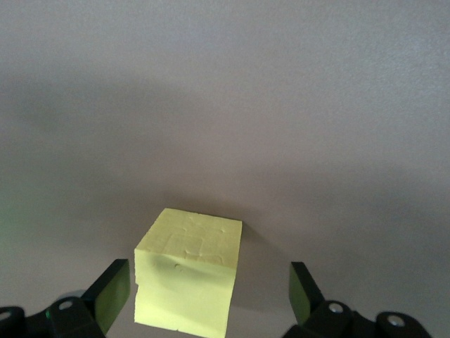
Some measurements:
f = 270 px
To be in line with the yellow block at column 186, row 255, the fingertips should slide 1.5 centimetres to the left.
